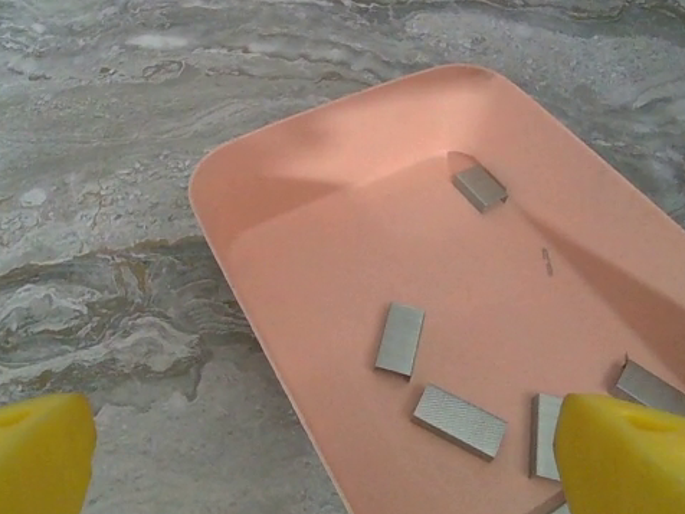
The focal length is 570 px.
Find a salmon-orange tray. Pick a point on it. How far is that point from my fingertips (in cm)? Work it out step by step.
Where the fingertips would meet: pixel (324, 426), depth ≈ 9.3 cm
Salmon-orange tray: pixel (338, 213), depth ≈ 23.1 cm
Forward = object depth − fingertip depth = 23.1 − 9.3 = 13.8 cm
Right of the fingertips ≈ 0.8 cm
Down from the fingertips ≈ -3.5 cm
Straight-line distance = √(forward² + right² + down²) = √(13.8² + 0.8² + (-3.5)²) = 14.3 cm
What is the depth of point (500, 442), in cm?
17.1
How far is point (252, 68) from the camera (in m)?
0.292
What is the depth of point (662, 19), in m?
0.318
